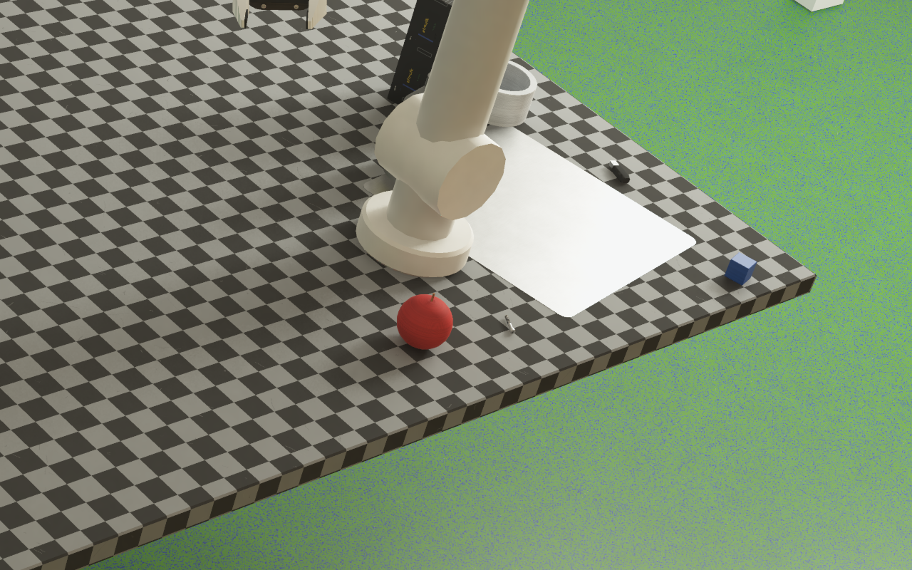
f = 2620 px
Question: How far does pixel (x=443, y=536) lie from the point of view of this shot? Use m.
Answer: 3.66 m

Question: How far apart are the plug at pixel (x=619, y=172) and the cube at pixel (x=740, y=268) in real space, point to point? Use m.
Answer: 0.23 m

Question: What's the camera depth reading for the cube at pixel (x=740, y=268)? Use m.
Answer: 3.15 m

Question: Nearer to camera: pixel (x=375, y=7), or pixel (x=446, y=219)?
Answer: pixel (x=446, y=219)

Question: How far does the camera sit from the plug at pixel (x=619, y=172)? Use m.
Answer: 3.29 m

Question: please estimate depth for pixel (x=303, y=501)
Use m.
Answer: 3.64 m

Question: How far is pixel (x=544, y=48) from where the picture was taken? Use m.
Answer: 4.99 m

